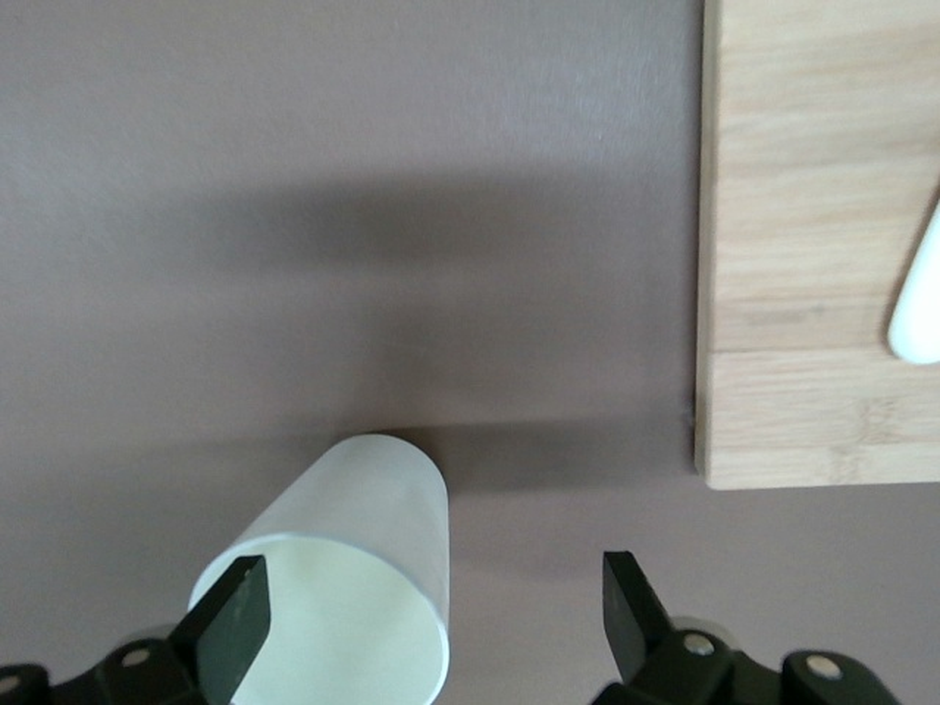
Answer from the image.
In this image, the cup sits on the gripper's left.
